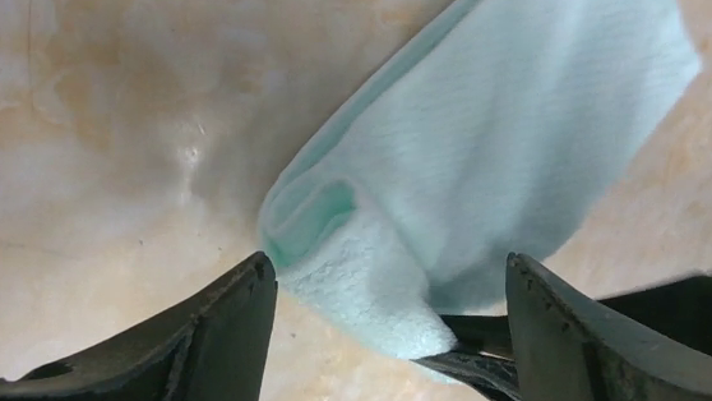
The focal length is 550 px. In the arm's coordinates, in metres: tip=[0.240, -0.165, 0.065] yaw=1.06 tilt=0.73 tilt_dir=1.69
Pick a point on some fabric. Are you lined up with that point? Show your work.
Fabric: pixel (453, 173)
Going straight down, the gripper lands at: (323, 215)
Gap right in the picture: about 0.061 m
Gap up in the picture: about -0.002 m
Picture right, in the arm's axes = (cos(yaw), sin(yaw)) = (cos(1.06), sin(1.06)) = (0.489, 0.872)
Picture up, in the arm's axes = (-sin(yaw), cos(yaw)) = (-0.872, 0.489)
Move = gap right * picture right + gap up * picture up = 0.061 * (0.489, 0.872) + (-0.002) * (-0.872, 0.489) = (0.032, 0.052) m
Target = tip + move = (0.240, -0.165) + (0.032, 0.052) = (0.272, -0.113) m
Length of the move = sqrt(0.032^2 + 0.052^2) = 0.061 m
Lined up (within 0.02 m)? 0.061 >= 0.02, so no
